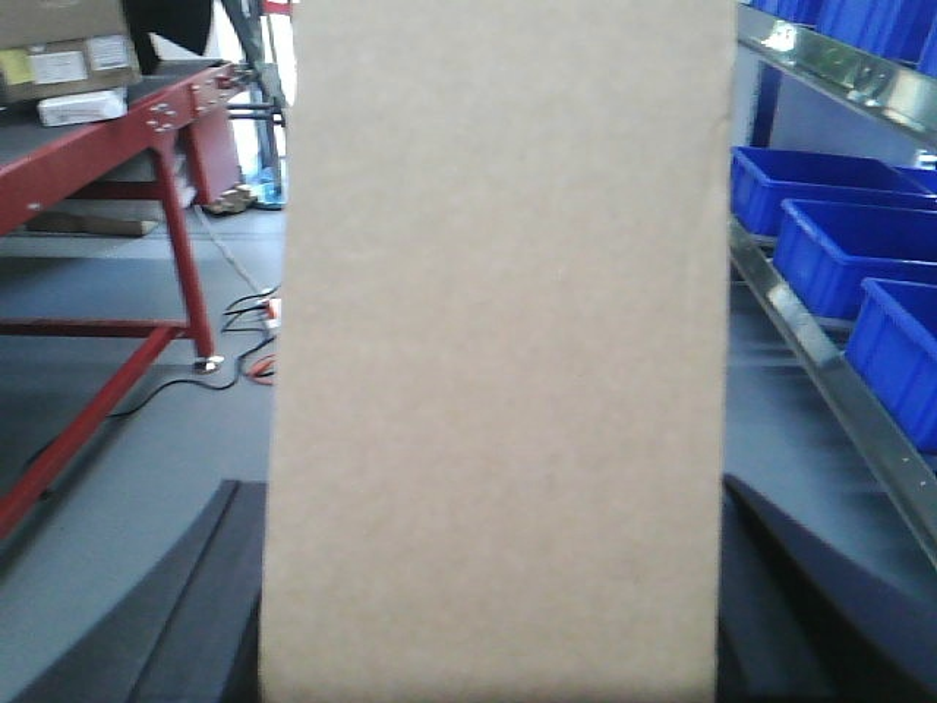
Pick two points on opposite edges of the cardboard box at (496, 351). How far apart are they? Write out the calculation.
Real size ≈ 4.7 cm
Edges: (280, 344), (725, 359)
Size in pixels = √((725 − 280)² + (359 − 344)²) = 445 px
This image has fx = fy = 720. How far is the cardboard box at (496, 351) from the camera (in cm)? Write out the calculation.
Distance from the camera = focal length × real size ÷ size in pixels = 720 × 4.7 ÷ 445 = 7.6 cm
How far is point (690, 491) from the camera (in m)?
0.07
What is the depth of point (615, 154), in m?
0.08
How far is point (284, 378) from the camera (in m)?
0.07
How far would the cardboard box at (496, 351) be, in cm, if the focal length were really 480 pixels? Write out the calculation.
Distance from the camera = focal length × real size ÷ size in pixels = 480 × 4.7 ÷ 445 = 5.1 cm
